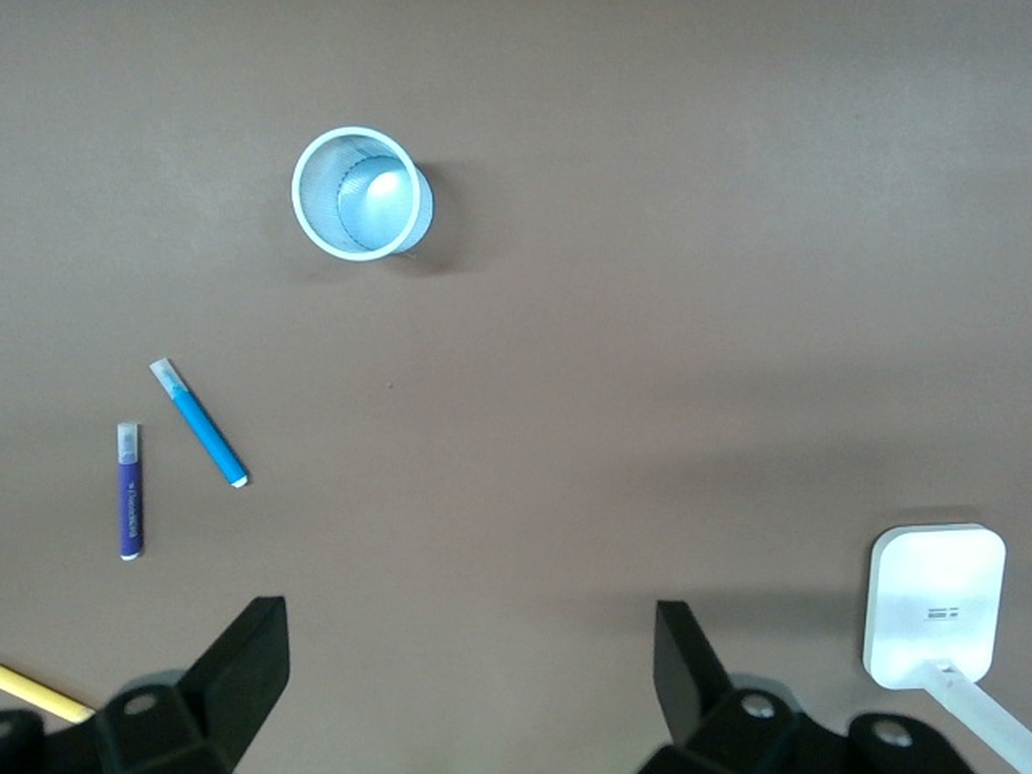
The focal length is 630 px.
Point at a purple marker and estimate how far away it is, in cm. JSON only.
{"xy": [131, 495], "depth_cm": 56.8}
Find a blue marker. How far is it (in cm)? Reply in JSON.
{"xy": [202, 426], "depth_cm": 55.5}
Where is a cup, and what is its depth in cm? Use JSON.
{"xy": [363, 200], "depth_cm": 51.8}
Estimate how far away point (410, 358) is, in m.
0.551
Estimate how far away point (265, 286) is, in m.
0.538
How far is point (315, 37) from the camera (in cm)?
49.7
